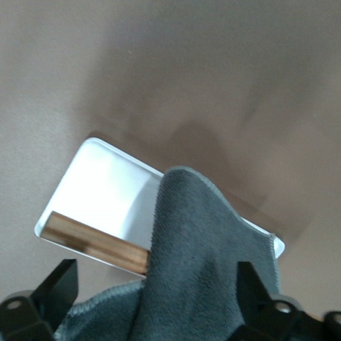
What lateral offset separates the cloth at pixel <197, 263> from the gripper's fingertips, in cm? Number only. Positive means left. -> -2.4
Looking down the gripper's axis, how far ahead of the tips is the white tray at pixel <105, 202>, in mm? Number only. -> 84
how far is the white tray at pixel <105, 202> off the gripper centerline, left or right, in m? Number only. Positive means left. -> +0.052
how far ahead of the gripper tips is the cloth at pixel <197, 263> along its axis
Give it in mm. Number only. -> 5
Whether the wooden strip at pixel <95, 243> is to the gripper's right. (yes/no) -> no
